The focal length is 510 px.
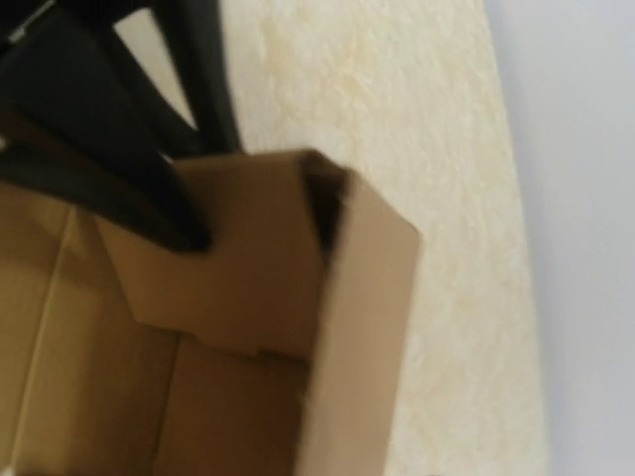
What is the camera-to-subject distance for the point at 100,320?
0.177 m

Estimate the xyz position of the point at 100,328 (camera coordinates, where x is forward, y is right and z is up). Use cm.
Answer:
(17.7, -7.8, -3.3)

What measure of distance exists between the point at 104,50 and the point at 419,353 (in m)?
0.264

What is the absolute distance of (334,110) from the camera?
0.917ft

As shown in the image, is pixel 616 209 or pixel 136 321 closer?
pixel 136 321

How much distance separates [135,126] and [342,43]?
0.710 feet

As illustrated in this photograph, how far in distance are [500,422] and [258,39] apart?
0.357 meters

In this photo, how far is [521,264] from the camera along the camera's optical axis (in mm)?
445

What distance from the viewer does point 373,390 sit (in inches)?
5.05

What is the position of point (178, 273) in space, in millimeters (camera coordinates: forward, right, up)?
(158, -43, -11)

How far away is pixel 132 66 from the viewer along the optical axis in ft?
0.456

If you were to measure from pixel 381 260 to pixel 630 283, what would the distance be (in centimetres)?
39.1

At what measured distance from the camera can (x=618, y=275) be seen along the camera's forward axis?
1.371ft

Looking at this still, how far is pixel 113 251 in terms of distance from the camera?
0.573 feet

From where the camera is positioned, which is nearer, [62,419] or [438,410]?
[62,419]

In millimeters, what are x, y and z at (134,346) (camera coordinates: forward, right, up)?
(186, -68, -41)

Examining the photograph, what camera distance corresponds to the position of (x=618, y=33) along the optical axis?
0.371m

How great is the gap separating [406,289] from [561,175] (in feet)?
1.190

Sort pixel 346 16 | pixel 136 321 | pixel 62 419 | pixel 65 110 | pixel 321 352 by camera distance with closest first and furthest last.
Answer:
pixel 65 110
pixel 321 352
pixel 62 419
pixel 136 321
pixel 346 16

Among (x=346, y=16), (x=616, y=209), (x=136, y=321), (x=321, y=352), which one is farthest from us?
(x=616, y=209)

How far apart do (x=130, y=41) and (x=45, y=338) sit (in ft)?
0.402

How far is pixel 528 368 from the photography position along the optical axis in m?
0.447
